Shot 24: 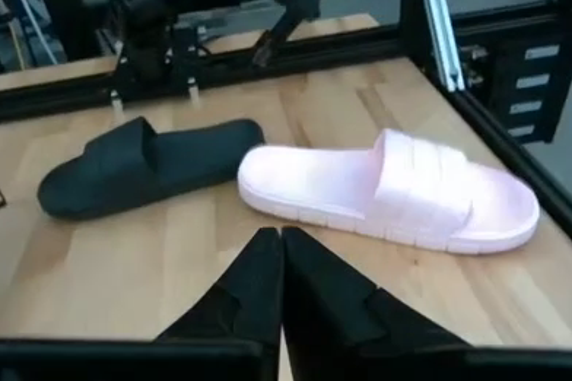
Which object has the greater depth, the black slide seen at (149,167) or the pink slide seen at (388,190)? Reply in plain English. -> It would be the black slide.
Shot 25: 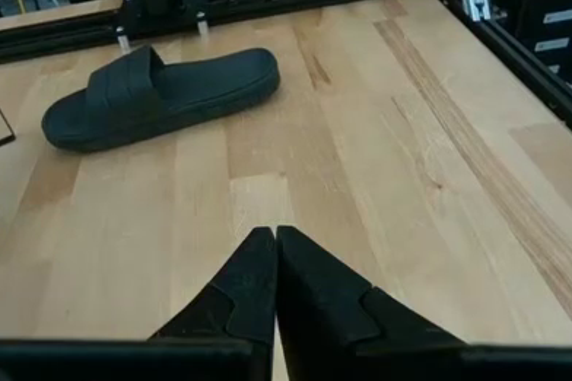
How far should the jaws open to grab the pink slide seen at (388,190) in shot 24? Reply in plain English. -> About 3.6 inches across.
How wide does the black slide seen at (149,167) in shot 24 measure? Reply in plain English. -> 3.4 inches, roughly.
